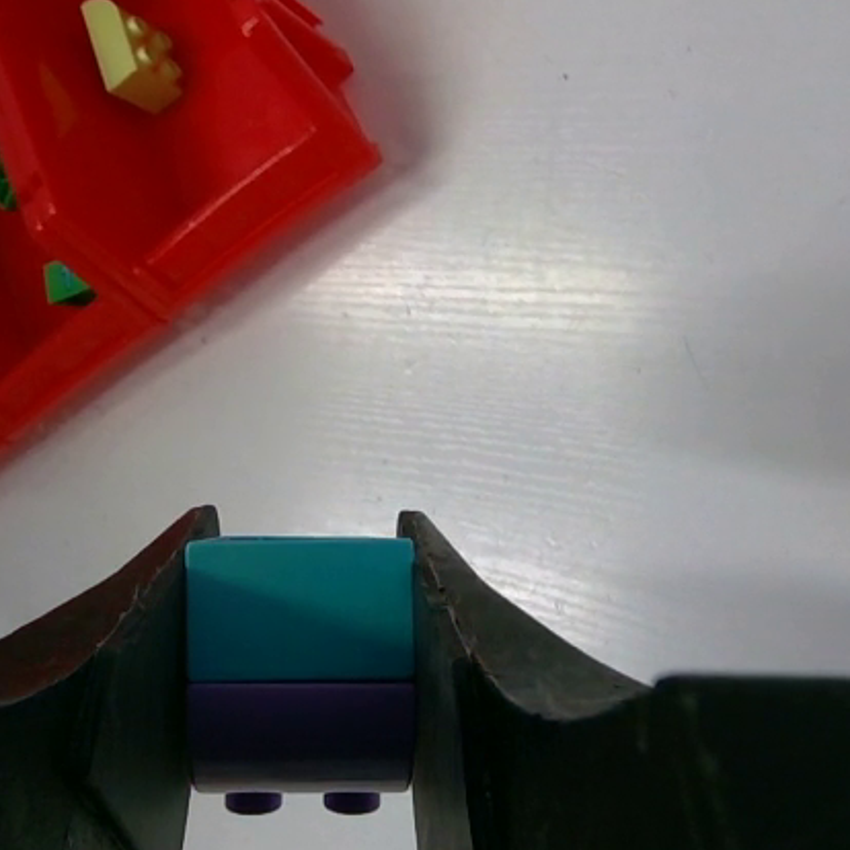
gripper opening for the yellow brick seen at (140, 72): 34 mm
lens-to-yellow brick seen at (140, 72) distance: 353 mm
